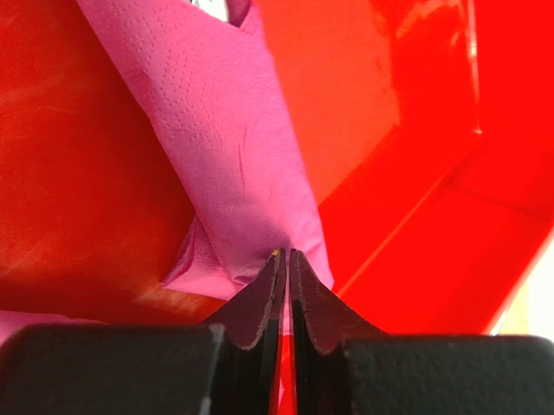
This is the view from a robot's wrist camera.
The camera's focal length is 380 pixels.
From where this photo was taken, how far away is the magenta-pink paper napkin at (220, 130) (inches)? 4.8in.
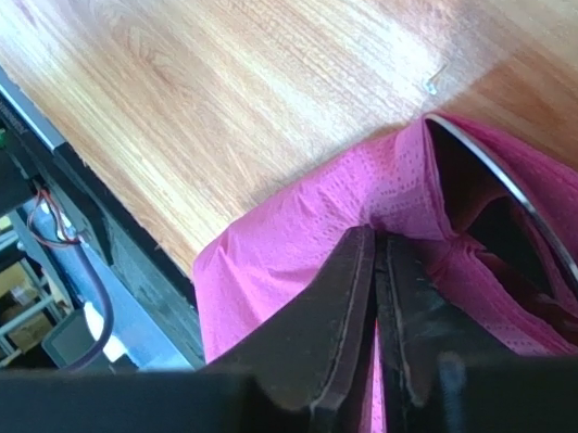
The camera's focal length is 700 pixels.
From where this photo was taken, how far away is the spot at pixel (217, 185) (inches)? 9.5in.
